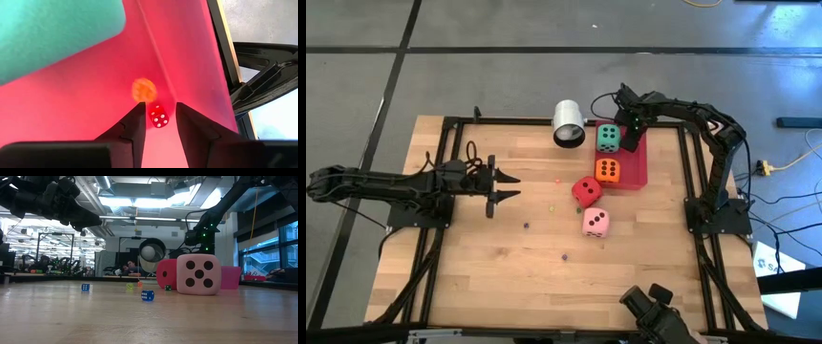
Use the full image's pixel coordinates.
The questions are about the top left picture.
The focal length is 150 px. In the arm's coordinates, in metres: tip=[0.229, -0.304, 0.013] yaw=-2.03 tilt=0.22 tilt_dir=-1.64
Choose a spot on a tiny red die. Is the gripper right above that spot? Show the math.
Tiny red die: pixel (158, 116)
Where the gripper would land: (157, 101)
Gap right in the image ≈ -0.001 m
Gap up in the image ≈ -0.012 m
Image right, in the arm's axes = (cos(yaw), sin(yaw)) = (cos(-2.03), sin(-2.03)) = (-0.443, -0.896)
Image up, in the arm's axes = (-sin(yaw), cos(yaw)) = (0.896, -0.443)
Move = gap right × image right + gap up × image up = -0.001 × (-0.443, -0.896) + (-0.012) × (0.896, -0.443) = (-0.010, 0.006) m
Target = tip + move = (0.229, -0.304) + (-0.010, 0.006) = (0.219, -0.298) m
Length of the move = √((-0.010)² + 0.006²) = 0.012 m
Lined up (within 0.02 m)? 0.012 < 0.02, so yes
